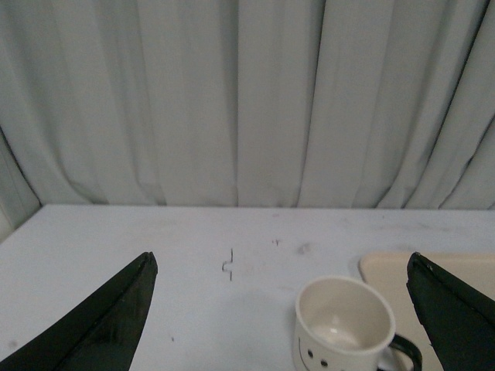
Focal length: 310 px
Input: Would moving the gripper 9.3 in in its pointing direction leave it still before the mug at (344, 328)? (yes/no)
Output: No
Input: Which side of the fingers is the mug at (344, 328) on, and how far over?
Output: 10.9 cm to the right
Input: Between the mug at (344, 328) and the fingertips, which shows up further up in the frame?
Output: The fingertips
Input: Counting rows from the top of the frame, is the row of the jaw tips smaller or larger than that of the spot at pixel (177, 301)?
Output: Smaller
